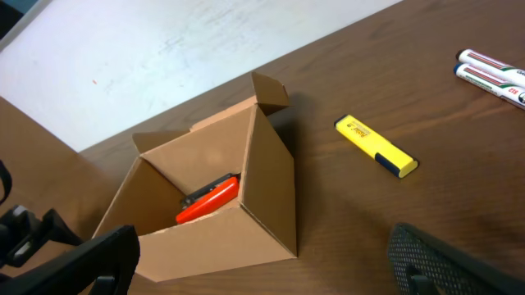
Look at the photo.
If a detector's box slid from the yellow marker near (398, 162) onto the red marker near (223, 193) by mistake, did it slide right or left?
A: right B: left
B: left

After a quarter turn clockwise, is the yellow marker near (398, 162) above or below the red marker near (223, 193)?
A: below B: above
A: below

